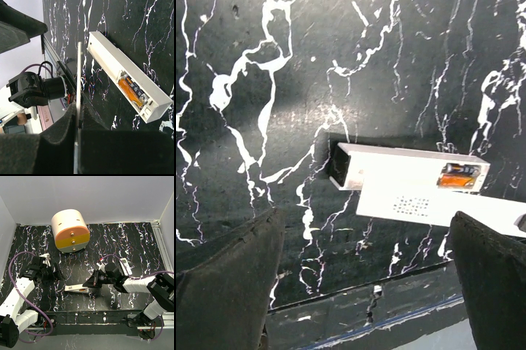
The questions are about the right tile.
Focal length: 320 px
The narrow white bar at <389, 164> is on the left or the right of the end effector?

Right.

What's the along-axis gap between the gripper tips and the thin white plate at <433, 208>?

4.2 cm.

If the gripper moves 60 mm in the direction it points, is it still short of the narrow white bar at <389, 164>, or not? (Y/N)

Y.

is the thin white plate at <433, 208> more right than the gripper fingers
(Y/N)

Y.

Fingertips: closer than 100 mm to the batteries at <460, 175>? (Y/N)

N.

